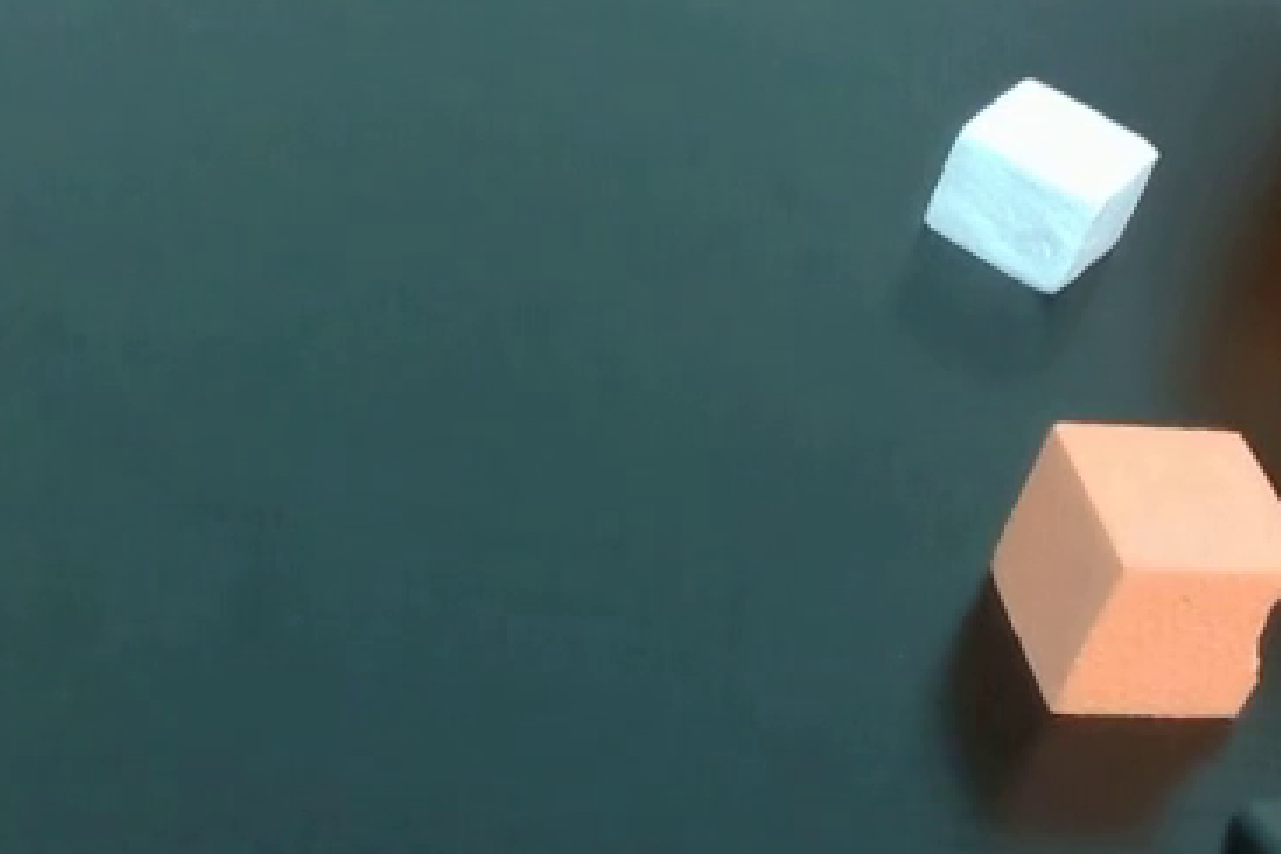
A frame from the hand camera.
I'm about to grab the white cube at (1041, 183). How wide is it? About 43mm.
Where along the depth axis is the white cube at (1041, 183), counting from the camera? About 462mm from the camera.
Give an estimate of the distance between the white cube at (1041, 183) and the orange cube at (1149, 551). Best guess: 134mm.
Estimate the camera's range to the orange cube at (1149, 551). Somewhere near 349mm.
